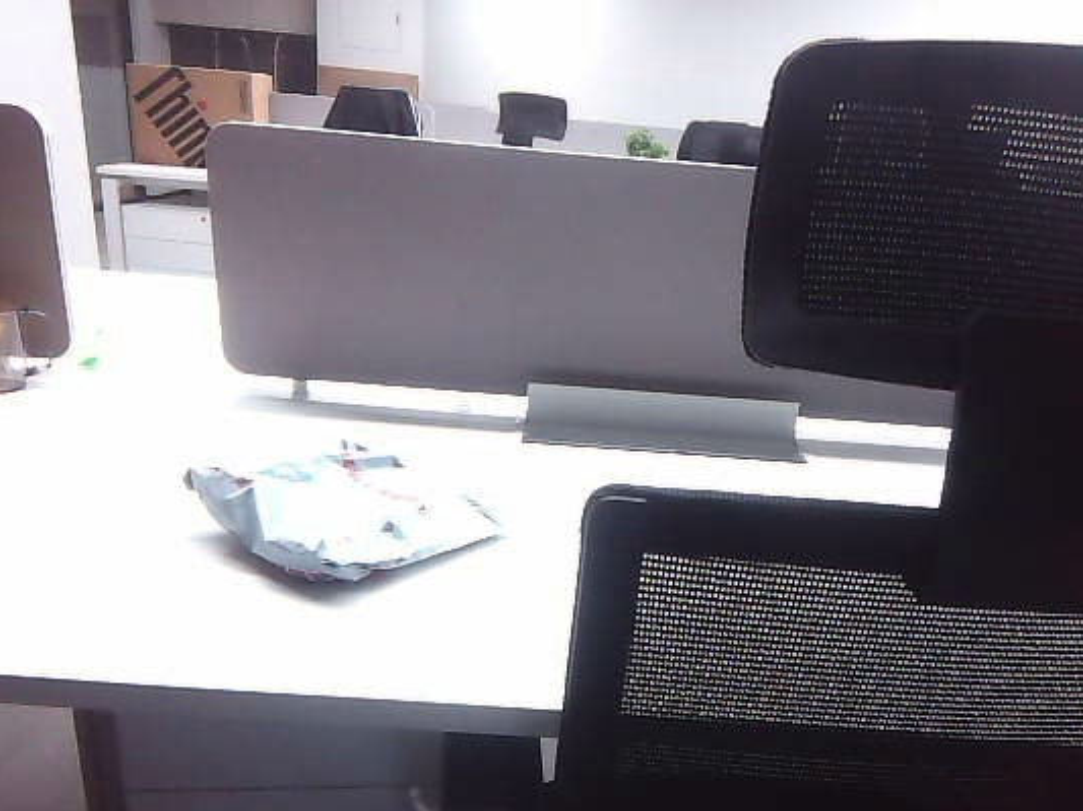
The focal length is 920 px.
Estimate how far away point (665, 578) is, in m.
0.471
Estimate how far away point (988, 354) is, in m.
0.404
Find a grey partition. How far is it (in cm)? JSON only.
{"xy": [458, 267], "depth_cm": 119.7}
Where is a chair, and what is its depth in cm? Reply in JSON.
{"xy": [905, 734], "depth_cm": 51.9}
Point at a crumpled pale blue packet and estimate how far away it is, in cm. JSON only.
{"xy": [336, 519], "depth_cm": 85.0}
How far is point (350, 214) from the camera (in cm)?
116.7
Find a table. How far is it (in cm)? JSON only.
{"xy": [114, 590], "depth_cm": 77.3}
